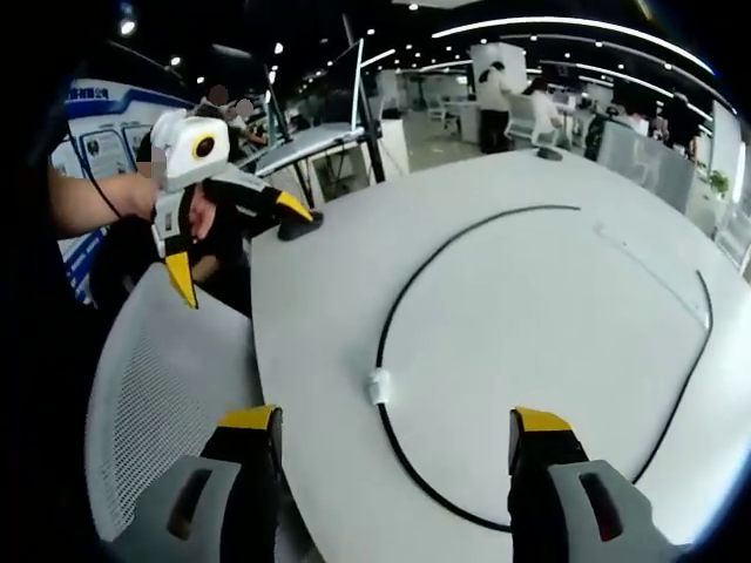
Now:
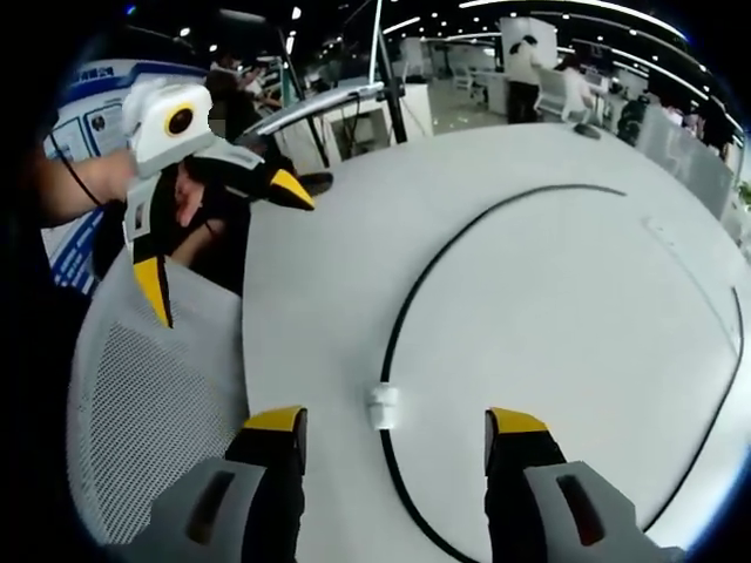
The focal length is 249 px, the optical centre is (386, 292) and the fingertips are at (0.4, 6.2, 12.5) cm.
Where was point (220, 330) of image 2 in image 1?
[233, 346]
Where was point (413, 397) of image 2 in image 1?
[406, 383]
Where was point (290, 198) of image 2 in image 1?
[294, 215]
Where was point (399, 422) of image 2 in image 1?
[393, 399]
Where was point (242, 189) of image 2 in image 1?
[251, 208]
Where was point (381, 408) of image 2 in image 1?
[378, 387]
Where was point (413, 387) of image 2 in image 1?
[405, 376]
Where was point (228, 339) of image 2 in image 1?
[241, 358]
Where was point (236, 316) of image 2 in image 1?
[247, 335]
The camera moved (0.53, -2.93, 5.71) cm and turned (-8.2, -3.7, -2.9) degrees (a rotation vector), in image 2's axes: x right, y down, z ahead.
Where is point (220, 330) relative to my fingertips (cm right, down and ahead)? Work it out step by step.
Match in image 1: (233, 346)
Lens distortion: too large to triangulate
Depth by eye ≈ 23.7 cm
Right of the camera ≈ -19.2 cm
Down from the camera ≈ 4.4 cm
From the fingertips = (right, down, depth) - fingertips = (-19.2, 4.4, 23.7) - (0.4, 6.2, 12.5) = (-19.6, -1.8, 11.2) cm
Would the fingertips close on that exact spot? no
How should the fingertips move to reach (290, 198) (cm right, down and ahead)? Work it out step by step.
Match in image 1: (294, 215)
Lens distortion: too large to triangulate
Depth by eye ≈ 19.7 cm
Right of the camera ≈ -8.5 cm
Down from the camera ≈ -8.3 cm
From the fingertips = (right, down, depth) - fingertips = (-8.5, -8.3, 19.7) - (0.4, 6.2, 12.5) = (-8.9, -14.5, 7.2) cm
Would the fingertips close on that exact spot? no
